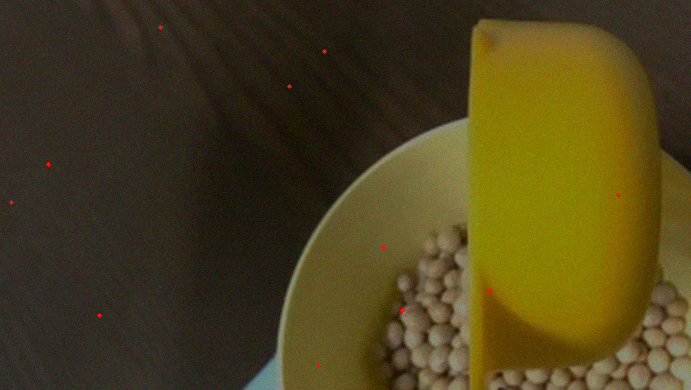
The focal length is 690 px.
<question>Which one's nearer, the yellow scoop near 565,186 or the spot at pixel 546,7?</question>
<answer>The yellow scoop near 565,186.</answer>
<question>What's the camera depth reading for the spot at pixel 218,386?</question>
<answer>28.7 centimeters.</answer>
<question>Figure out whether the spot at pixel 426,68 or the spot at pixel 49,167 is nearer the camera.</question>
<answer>The spot at pixel 426,68.</answer>
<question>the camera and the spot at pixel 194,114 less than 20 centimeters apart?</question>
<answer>No.</answer>
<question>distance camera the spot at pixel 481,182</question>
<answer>9.9 centimeters.</answer>
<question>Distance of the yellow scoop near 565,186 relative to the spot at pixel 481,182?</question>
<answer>1.2 centimeters.</answer>
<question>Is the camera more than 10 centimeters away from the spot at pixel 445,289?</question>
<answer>Yes.</answer>
